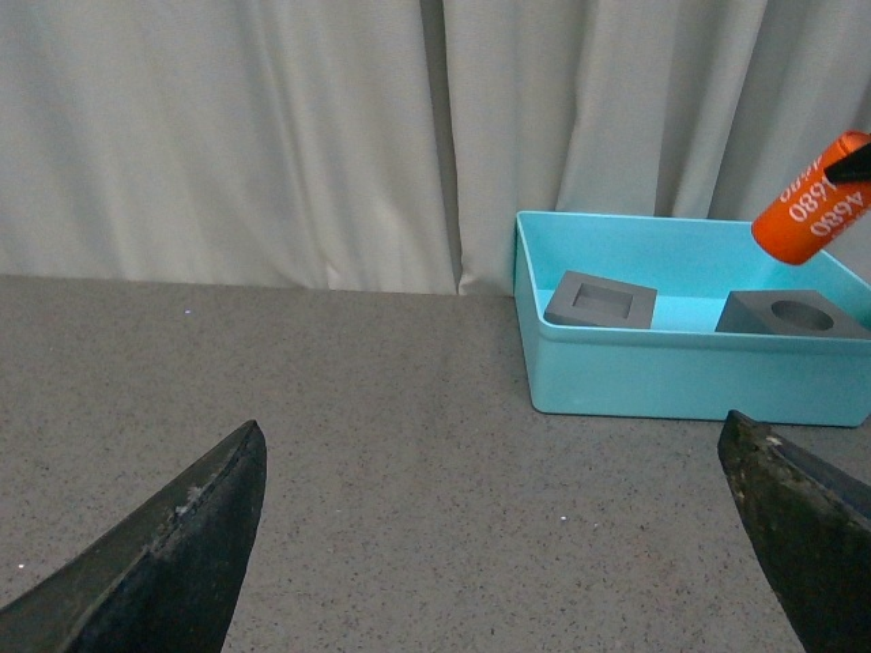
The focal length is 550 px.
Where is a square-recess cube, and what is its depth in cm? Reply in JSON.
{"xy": [588, 299], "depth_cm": 52.3}
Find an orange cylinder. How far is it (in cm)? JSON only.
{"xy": [814, 210], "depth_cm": 38.2}
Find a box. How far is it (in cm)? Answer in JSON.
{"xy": [675, 367], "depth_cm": 44.6}
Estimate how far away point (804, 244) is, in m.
0.397
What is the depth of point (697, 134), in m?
0.574
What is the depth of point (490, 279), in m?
0.642
